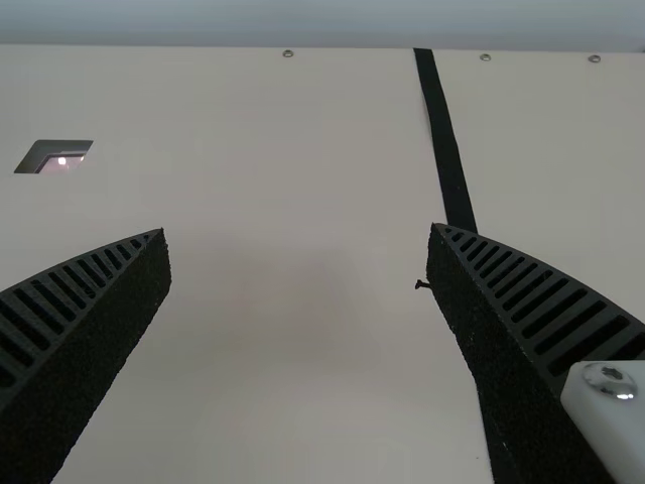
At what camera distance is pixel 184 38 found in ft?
1.868

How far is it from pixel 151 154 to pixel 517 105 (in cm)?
40.5

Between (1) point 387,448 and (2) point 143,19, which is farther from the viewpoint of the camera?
(2) point 143,19

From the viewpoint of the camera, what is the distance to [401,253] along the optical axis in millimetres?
325

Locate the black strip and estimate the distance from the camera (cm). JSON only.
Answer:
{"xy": [448, 151], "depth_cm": 40.0}

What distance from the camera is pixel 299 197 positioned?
361 mm

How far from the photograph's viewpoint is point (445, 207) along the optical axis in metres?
0.355

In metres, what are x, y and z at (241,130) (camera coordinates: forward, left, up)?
(0.418, 0.087, 0.117)

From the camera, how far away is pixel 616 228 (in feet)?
1.134

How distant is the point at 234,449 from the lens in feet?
0.777

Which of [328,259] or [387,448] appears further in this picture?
[328,259]

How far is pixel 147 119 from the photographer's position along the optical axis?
0.428 metres

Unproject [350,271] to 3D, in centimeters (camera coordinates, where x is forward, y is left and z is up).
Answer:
(31.4, -2.1, -2.4)

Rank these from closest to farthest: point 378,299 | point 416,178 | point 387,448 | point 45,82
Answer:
point 387,448 → point 378,299 → point 416,178 → point 45,82

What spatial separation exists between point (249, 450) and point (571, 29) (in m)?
0.645

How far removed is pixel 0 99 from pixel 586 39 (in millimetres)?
753

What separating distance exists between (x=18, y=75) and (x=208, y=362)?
46.0 centimetres

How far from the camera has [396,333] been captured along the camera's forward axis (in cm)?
28.4
